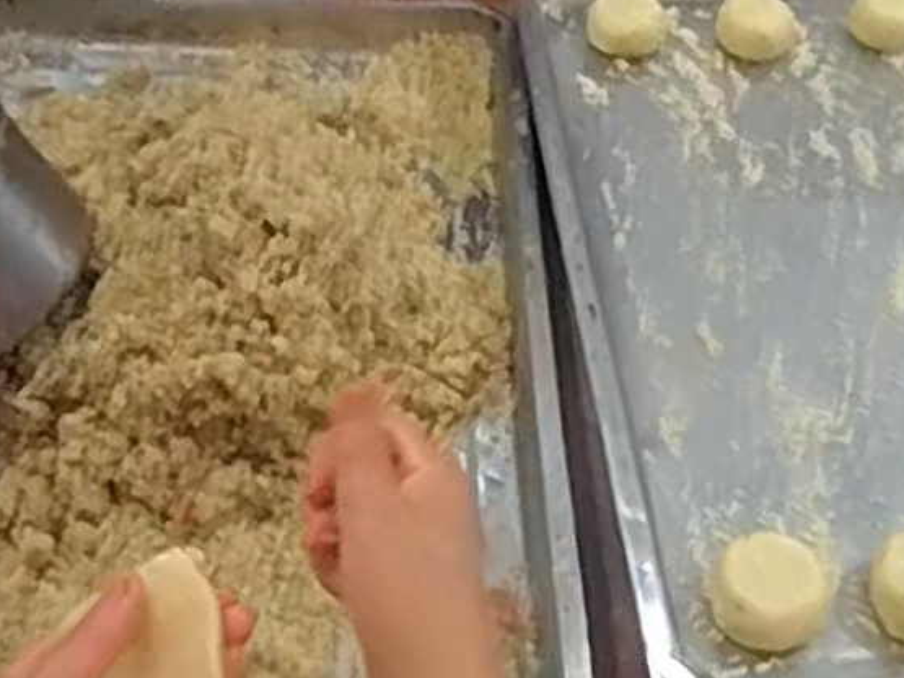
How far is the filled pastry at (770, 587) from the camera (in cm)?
57.4
